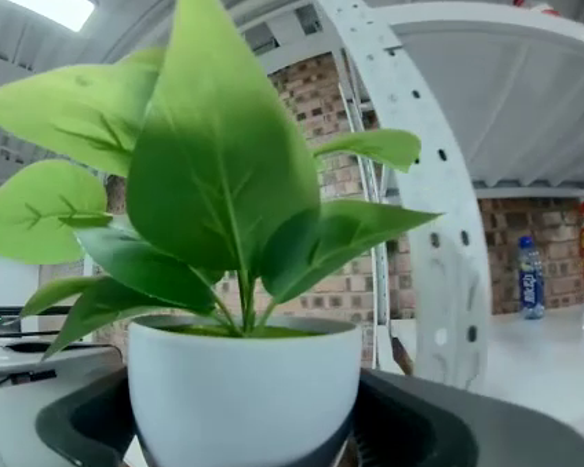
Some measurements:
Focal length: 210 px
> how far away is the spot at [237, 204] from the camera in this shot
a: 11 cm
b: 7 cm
b
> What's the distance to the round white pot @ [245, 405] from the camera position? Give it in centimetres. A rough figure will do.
4 cm
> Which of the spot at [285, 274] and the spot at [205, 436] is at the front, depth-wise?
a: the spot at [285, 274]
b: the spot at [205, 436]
b
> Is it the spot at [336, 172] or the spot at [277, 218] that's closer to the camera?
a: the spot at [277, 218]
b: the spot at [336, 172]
a
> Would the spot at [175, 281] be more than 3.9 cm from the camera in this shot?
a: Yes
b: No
a
